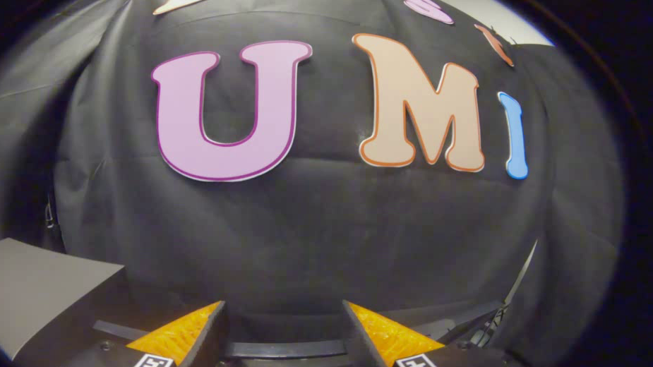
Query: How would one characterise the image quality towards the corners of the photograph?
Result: The corners are darkened, and the view is visibly curved by the wide-angle lens.
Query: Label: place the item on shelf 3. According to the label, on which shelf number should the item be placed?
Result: The item should be placed on shelf number 3.
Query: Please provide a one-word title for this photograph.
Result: Letters
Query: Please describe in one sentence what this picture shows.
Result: The picture shows a wide-angle view of large, colourful letters on a black cloth backdrop, with two yellow-orange gripper tips at the bottom edge.
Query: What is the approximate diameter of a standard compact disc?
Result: A standard compact disc is approximately 12 centimetres in diameter.
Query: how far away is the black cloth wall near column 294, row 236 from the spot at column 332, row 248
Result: ~70 mm.
